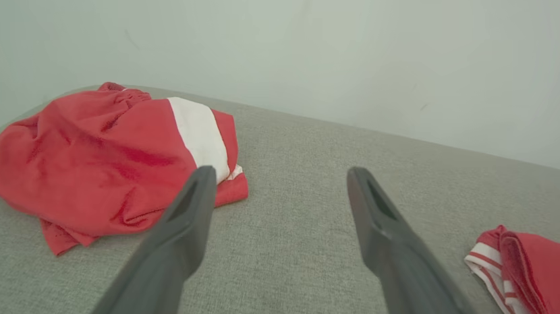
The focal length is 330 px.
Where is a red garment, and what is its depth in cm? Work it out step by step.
Pixel: (90, 164)
Endpoints: (0, 196), (234, 122)
Span in the image = √((234 − 0)² + (196 − 122)²) = 245 px
Real span ≈ 19.0 cm
Distance = focal length × real span ÷ span in the image = 330 × 19.0 ÷ 245 = 25.6 cm
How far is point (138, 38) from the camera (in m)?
0.604
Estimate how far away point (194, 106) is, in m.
0.306
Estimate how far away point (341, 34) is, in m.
0.574
